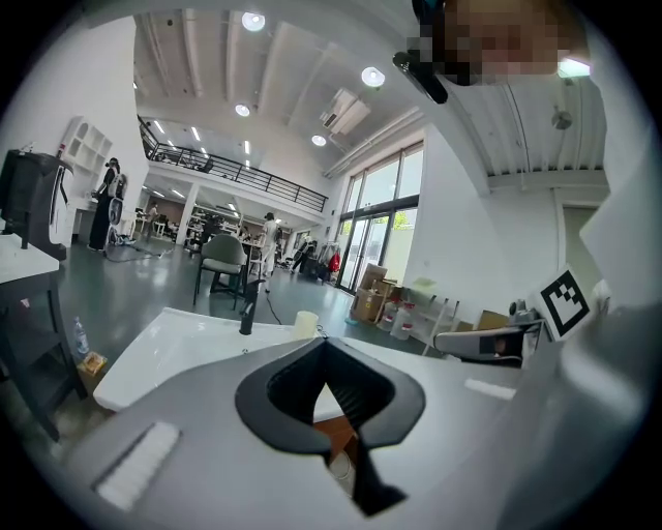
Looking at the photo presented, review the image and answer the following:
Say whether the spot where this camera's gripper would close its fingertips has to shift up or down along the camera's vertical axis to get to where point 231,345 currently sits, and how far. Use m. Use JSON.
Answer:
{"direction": "down", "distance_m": 0.208}

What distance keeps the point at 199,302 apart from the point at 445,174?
4.326 meters

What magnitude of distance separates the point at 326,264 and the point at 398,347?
3.640 meters

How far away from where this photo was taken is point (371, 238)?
14.257 ft

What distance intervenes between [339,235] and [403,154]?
3485mm

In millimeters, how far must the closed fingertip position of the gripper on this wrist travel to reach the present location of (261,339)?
495

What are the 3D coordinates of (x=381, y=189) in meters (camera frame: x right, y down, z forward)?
(1.709, -2.192, 4.424)

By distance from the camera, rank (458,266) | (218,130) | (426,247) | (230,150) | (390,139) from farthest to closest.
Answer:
(230,150), (218,130), (390,139), (426,247), (458,266)

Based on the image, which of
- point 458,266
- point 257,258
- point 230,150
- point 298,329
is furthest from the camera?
point 230,150

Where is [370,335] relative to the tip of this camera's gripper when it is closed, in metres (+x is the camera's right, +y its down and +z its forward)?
(0.605, 0.971, 1.851)

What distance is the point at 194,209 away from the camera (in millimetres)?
5061

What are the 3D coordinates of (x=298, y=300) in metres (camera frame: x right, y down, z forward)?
(-0.483, 0.706, 2.684)

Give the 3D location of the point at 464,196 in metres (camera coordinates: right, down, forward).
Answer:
(2.310, -1.076, 1.971)

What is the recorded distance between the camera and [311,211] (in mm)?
6537

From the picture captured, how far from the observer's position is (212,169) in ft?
16.559

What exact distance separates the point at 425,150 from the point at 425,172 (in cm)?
66.0

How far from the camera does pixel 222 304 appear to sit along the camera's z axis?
158.6 cm

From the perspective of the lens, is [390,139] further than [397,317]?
Yes

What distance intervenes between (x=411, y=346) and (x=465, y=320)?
88.0 cm

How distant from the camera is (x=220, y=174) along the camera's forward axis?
17.242 feet

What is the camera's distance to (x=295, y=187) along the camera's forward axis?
6356 mm

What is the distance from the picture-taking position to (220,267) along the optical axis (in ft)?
4.999

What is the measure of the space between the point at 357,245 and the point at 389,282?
2.316 metres

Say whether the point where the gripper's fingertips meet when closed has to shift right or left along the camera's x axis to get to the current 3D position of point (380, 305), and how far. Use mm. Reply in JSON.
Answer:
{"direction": "right", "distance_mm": 893}

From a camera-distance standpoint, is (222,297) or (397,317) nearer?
(222,297)

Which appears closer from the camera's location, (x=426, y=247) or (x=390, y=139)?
(x=426, y=247)

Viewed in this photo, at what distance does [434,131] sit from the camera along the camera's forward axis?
8.344ft
